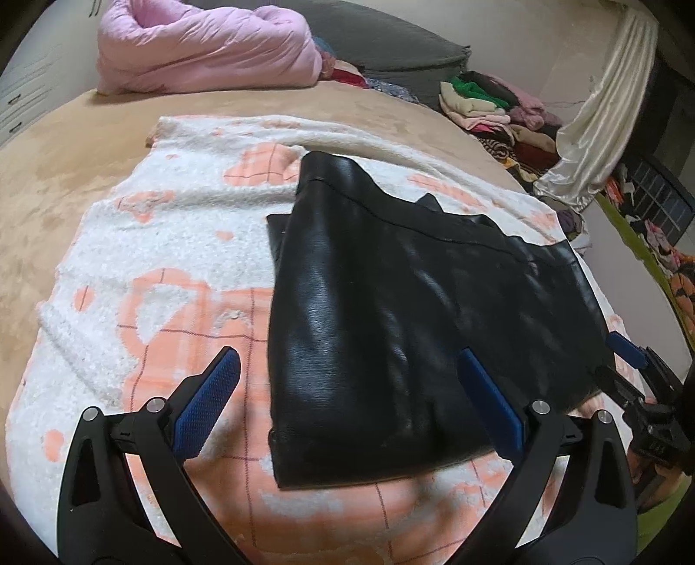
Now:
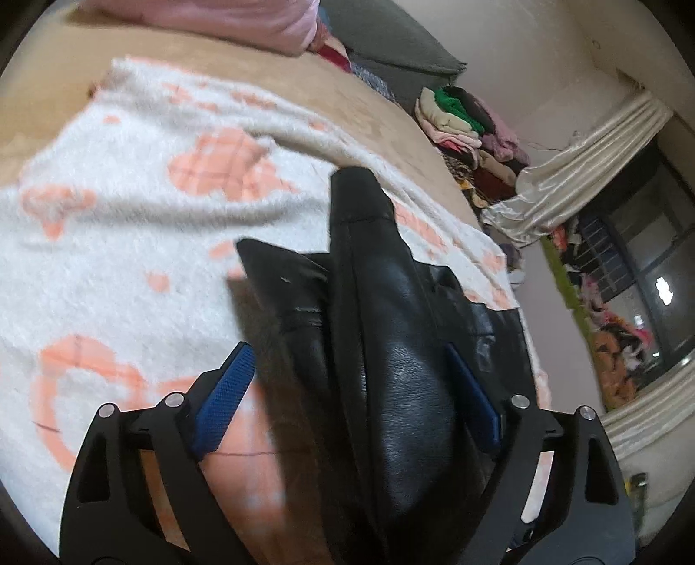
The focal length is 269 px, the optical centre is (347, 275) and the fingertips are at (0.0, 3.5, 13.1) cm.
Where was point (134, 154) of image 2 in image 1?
[196, 172]
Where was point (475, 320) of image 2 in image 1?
[516, 249]
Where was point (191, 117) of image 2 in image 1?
[232, 142]
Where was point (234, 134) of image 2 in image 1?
[268, 145]
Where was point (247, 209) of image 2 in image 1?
[287, 188]
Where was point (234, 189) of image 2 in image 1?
[276, 179]
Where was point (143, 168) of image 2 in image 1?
[205, 179]
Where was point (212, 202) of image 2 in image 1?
[260, 187]
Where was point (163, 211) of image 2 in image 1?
[225, 195]
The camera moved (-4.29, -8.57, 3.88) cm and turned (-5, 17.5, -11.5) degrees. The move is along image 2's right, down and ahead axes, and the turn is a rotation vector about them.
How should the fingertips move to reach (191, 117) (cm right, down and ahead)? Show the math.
In image 1: (232, 142)
Lens distortion: large, but it has little effect on this depth
With the camera's turn undone = (232, 142) rotated by (5, -17.5, 11.5) degrees = (148, 45)
Shift in y = 45 − 117 = -72 px
Pixels from centre = 45 − 275 = -230 px
Depth = (focal length × move down − pixels from centre × move ahead) ÷ shift = (269 × (-8.57) − (-230) × 3.88) ÷ (-72) = (-2305.33 − (-892.4)) ÷ (-72) = -1412.93 ÷ (-72) = 19.6 cm
Right of the camera ≈ -15.3 cm
Down from the camera ≈ -15.5 cm
From the fingertips = (right, down, depth) − fingertips = (-15.3, -15.5, 19.6) − (0.0, 3.5, 13.1) = (-15.3, -19.0, 6.5) cm
If I closed now, would that point be between the fingertips? no
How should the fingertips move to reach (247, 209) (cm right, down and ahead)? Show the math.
In image 1: (287, 188)
Lens distortion: small
With the camera's turn undone = (287, 188) rotated by (5, -17.5, 11.5) degrees = (213, 128)
Shift in y = 128 − 209 = -81 px
Pixels from centre = 128 − 275 = -147 px
Depth = (focal length × move down − pixels from centre × move ahead) ÷ shift = (269 × (-8.57) − (-147) × 3.88) ÷ (-81) = (-2305.33 − (-570.36)) ÷ (-81) = -1734.97 ÷ (-81) = 21.4 cm
Right of the camera ≈ -8.6 cm
Down from the camera ≈ -5.7 cm
From the fingertips = (right, down, depth) − fingertips = (-8.6, -5.7, 21.4) − (0.0, 3.5, 13.1) = (-8.6, -9.2, 8.3) cm
If I closed now, would that point be between the fingertips? no
